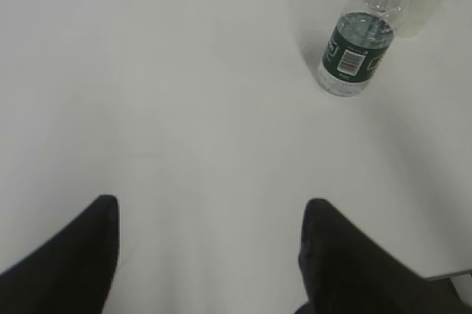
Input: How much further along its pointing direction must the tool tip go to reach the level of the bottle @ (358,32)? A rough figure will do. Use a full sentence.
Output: The axial distance from the jaws to the bottle @ (358,32) is 0.30 m.
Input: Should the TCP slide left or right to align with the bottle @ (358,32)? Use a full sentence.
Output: To center on the bottle @ (358,32), the arm must translate right.
